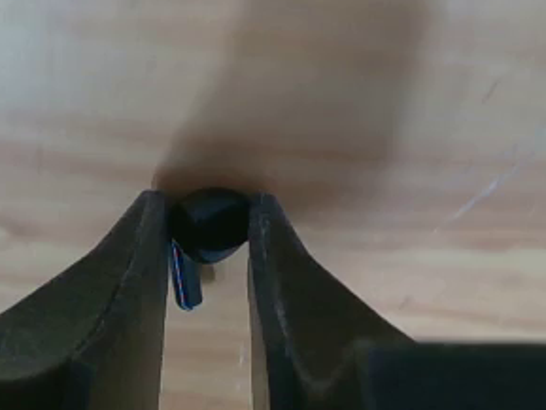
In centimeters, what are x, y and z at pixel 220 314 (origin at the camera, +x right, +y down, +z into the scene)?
(-1.2, 2.5, 17.4)

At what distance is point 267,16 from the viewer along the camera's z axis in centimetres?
12.4

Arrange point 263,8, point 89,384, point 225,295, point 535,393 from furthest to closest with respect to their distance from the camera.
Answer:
1. point 225,295
2. point 263,8
3. point 89,384
4. point 535,393

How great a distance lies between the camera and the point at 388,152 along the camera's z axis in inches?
5.57

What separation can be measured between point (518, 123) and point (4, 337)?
0.098 metres

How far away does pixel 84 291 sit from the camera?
94 mm

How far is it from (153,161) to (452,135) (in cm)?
5.8

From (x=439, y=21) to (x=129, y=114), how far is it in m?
0.059

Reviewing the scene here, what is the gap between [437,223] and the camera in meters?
0.153

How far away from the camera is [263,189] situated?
14.9 centimetres

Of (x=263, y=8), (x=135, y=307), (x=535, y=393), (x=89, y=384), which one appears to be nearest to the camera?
(x=535, y=393)

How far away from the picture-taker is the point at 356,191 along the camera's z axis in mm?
148

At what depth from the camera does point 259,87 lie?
13.3cm

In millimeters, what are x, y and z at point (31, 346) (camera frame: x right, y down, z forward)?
(-24, 14, 75)

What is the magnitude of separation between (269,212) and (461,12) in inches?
1.88

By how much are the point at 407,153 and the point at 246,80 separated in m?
0.034

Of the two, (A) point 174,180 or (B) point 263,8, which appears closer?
(B) point 263,8

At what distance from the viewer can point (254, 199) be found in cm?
14.1

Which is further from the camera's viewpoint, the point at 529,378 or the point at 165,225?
the point at 165,225

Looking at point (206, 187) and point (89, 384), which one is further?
point (206, 187)

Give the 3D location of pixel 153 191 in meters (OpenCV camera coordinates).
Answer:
(-0.023, -0.003, 0.144)

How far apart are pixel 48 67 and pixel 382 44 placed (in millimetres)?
61

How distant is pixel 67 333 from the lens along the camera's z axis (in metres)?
0.081
